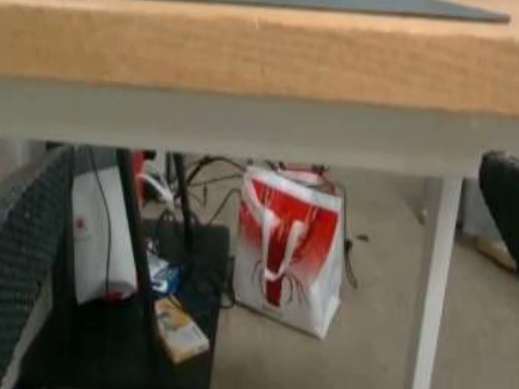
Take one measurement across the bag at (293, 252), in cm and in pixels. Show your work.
Actual size ≈ 29.9 cm
Edges: (237, 247), (342, 257)
Size in pixels = √((342 − 237)² + (257 − 247)²) = 105 px
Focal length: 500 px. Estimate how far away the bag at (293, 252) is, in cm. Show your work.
Distance from the camera = focal length × actual size / size in pixels = 500 × 29.9 / 105 = 142.4 cm
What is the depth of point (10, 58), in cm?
17.7
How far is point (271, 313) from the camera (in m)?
1.422
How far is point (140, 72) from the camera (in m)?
0.174
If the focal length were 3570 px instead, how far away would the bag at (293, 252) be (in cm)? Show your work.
Distance from the camera = focal length × actual size / size in pixels = 3570 × 29.9 / 105 = 1016.6 cm
